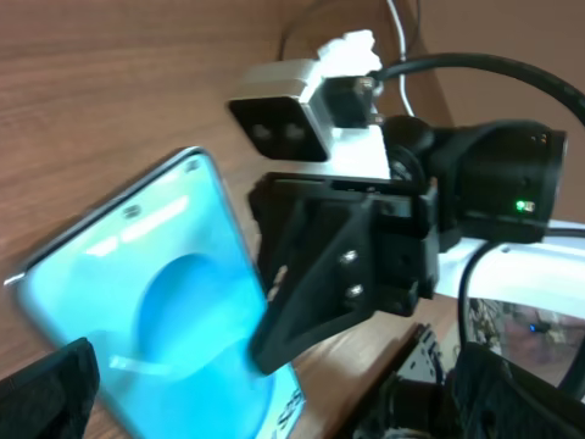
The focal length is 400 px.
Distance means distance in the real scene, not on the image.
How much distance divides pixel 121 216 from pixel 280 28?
52.1cm

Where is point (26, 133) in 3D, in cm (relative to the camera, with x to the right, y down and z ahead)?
(-22.4, -7.2, 32.4)

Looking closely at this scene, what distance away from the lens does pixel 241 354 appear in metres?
0.153

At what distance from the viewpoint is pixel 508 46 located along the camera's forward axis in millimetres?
754

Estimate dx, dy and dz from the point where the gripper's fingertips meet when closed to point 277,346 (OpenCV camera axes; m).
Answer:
(-0.003, 0.019, 0.068)

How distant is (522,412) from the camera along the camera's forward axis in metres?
0.072

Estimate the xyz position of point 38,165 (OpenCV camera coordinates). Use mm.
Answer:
(-215, -46, 326)

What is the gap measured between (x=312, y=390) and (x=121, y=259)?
1.380ft

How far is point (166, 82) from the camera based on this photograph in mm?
420

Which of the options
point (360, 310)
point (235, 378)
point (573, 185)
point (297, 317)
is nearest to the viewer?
point (235, 378)

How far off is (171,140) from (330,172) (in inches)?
10.00

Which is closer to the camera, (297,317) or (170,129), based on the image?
(297,317)

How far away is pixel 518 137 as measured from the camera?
22.6 centimetres

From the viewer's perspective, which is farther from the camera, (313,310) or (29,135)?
(29,135)

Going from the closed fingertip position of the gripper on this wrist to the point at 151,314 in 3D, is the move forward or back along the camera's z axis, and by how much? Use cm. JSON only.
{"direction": "forward", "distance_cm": 2.4}

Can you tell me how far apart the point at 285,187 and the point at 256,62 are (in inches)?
13.98

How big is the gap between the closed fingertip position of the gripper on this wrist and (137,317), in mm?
47

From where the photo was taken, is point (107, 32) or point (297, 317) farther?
point (107, 32)

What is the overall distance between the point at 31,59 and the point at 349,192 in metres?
0.317

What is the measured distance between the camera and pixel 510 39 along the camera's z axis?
29.45 inches

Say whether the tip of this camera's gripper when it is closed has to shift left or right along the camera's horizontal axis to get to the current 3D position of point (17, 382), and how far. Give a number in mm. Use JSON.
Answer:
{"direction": "left", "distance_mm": 45}

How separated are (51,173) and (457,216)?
0.323 metres

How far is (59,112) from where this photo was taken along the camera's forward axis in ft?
1.128

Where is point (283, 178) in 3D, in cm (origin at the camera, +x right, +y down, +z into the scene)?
(-0.5, -2.3, 22.3)

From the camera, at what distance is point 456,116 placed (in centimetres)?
86.6

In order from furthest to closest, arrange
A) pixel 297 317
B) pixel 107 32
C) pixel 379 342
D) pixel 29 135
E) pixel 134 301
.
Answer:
pixel 379 342
pixel 107 32
pixel 29 135
pixel 297 317
pixel 134 301

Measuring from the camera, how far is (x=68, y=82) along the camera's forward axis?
0.354 m
